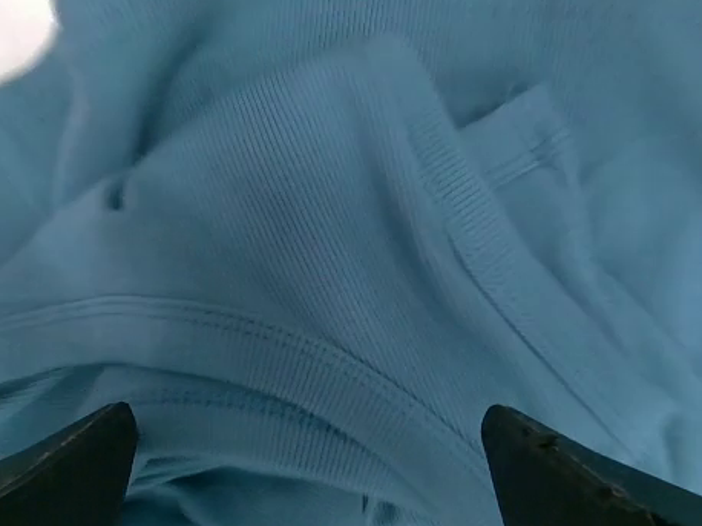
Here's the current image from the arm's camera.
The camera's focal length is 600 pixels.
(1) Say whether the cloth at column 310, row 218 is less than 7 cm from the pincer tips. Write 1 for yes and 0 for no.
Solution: 1
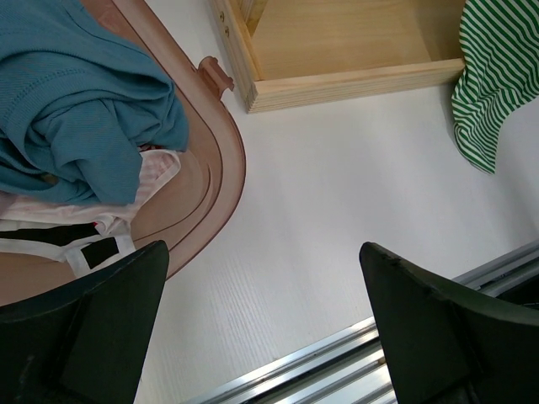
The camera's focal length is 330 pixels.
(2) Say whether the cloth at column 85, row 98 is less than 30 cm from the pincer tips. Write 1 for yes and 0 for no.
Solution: 1
